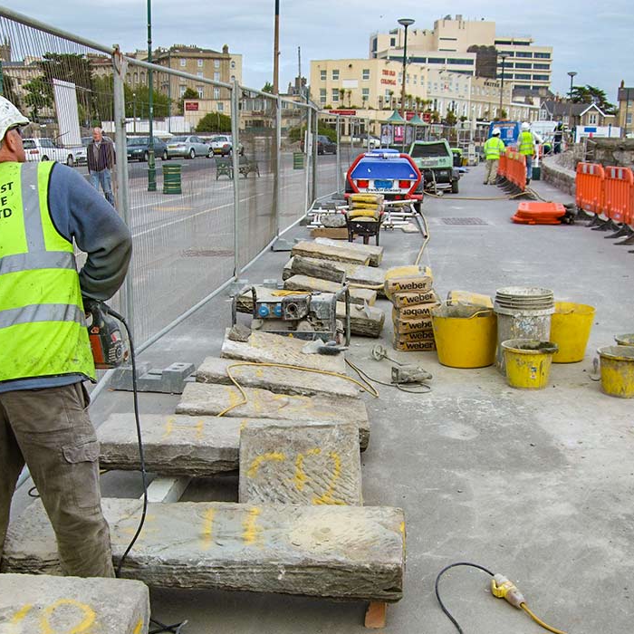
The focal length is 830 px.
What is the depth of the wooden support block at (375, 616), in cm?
355.3
